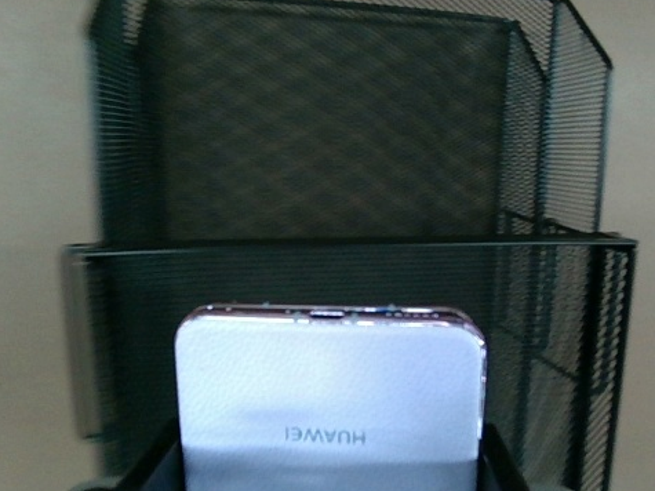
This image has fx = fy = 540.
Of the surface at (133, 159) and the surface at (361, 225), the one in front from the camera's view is the surface at (133, 159).
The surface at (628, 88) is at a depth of 39.0cm.
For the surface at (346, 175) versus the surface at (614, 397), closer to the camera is the surface at (614, 397).
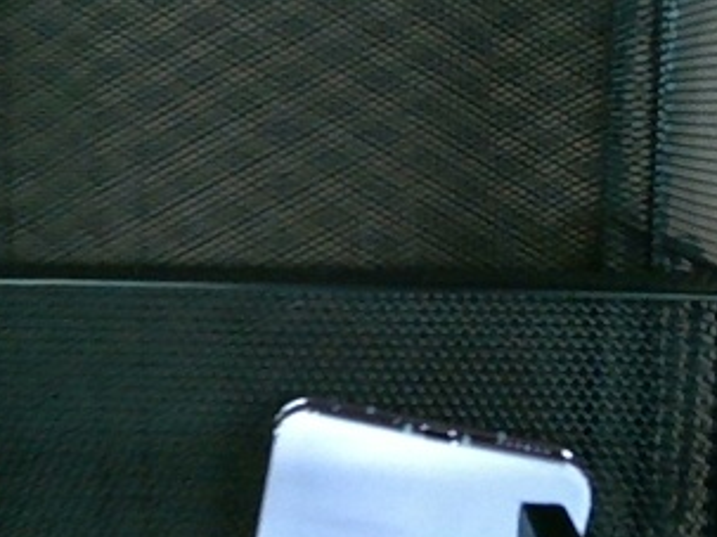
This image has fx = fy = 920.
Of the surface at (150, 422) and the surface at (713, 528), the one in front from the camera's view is the surface at (713, 528).
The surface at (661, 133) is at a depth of 27.8cm.
